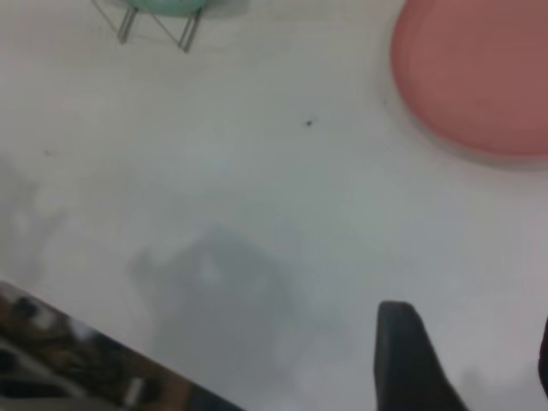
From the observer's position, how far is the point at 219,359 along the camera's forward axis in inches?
16.93

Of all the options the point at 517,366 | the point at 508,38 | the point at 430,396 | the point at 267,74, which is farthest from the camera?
the point at 267,74

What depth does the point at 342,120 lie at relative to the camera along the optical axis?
0.46 m

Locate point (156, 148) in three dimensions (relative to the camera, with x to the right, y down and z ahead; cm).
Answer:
(-11.3, -6.1, 52.1)

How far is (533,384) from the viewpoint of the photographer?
34.7cm

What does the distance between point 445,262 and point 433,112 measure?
0.12m

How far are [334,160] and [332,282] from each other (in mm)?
107

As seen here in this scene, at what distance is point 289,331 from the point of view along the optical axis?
1.367ft

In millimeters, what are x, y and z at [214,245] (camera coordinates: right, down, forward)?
(-49, 32, 464)

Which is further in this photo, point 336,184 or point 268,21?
point 268,21

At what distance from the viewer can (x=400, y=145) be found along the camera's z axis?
1.426 feet

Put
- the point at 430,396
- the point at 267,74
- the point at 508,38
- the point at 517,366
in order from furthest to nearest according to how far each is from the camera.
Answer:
1. the point at 267,74
2. the point at 508,38
3. the point at 517,366
4. the point at 430,396

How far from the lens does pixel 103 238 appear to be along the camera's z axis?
50.9 centimetres

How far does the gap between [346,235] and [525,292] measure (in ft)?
0.44

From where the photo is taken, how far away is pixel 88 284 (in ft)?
1.63

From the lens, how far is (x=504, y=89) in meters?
0.42

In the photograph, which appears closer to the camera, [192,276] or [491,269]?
[491,269]

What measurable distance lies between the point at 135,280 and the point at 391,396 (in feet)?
1.38

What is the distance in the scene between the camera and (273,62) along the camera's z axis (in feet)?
1.66

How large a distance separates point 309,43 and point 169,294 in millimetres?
269

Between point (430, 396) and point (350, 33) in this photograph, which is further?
point (350, 33)

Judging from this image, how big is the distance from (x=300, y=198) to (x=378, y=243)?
0.259 feet

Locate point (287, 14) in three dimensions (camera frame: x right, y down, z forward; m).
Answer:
(0.018, -0.195, 0.520)
